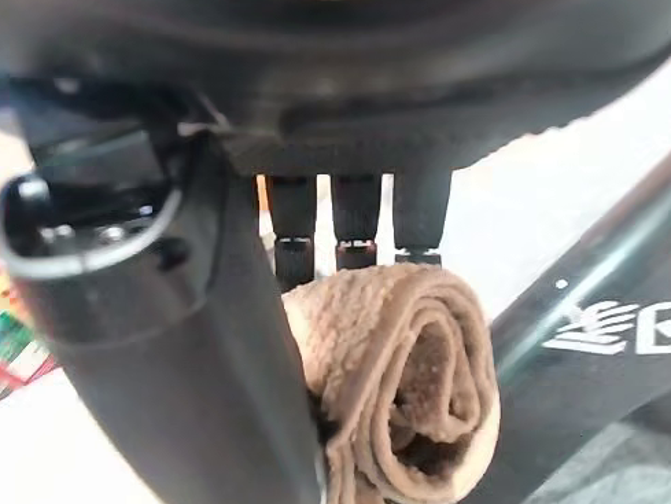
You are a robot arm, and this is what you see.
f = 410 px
Say which is more distant from the camera: the surface at x=461, y=96 or the surface at x=314, y=293. -> surface at x=314, y=293
Checking: how far is the surface at x=247, y=239 from my camera right now? (Unit: m) Leave out the unit. -> 0.067
From the camera, how far is the surface at x=357, y=345? (Unit: m) Leave out the unit. -> 0.089
Measure the surface at x=314, y=293 to the surface at x=461, y=96, straight line. (Unit: m) Leave out the unit. -> 0.059
Tell me the distance from the camera to the surface at x=227, y=390. (Unit: m) Leave out the unit. -> 0.068
